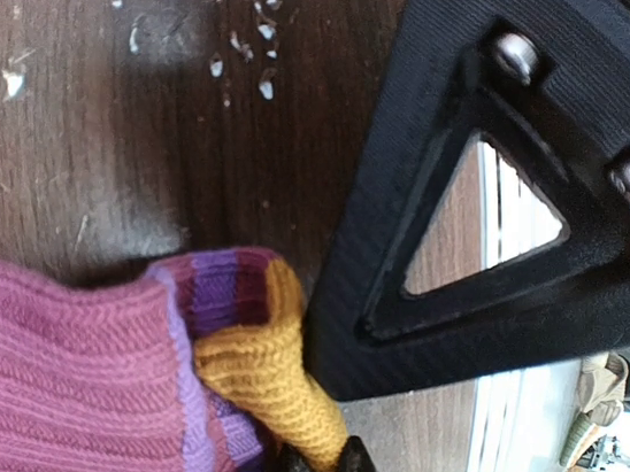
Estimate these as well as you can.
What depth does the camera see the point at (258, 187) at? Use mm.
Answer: 84mm
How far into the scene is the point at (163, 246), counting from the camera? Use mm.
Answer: 71mm
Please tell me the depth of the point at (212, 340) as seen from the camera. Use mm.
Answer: 67mm
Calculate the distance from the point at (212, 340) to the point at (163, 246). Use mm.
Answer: 20mm
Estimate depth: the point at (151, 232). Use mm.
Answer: 69mm
